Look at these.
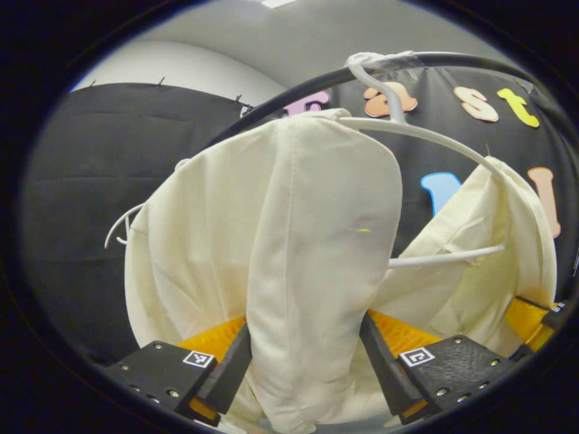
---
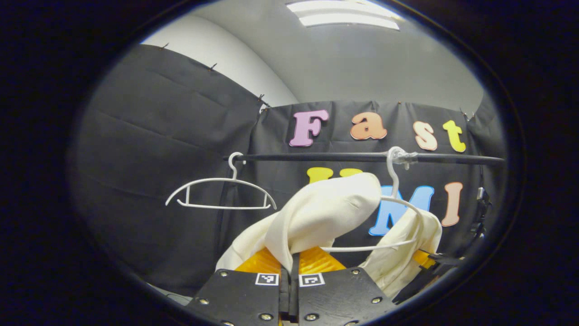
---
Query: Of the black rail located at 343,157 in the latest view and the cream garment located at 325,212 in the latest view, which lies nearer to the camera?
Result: the cream garment
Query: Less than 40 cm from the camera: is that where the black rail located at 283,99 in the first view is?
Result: Yes.
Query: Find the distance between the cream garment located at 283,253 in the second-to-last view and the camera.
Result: I'd say 9.1 cm.
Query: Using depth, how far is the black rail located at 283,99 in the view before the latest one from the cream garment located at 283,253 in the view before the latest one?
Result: Just about 19.6 cm.
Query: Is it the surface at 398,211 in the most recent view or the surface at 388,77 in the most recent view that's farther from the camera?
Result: The surface at 388,77 in the most recent view is more distant.
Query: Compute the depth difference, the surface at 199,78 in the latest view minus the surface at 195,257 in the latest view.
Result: 14.6 cm farther.
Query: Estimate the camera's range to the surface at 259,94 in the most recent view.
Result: I'd say 160.5 cm.
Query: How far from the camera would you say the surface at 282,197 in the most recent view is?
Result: Approximately 88.8 cm.
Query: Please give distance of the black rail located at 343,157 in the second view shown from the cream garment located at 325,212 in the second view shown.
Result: Best guess: 19.5 cm.
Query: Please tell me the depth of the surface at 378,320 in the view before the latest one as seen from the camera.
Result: The camera is 9.7 cm from the surface at 378,320 in the view before the latest one.
